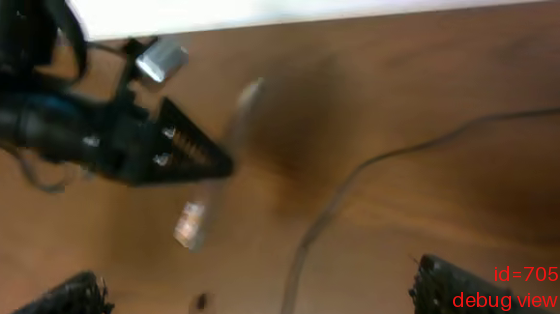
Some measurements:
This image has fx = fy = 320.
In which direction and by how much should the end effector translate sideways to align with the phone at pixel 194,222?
left 0.046 m
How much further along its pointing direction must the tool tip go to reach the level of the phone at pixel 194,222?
approx. 0.154 m
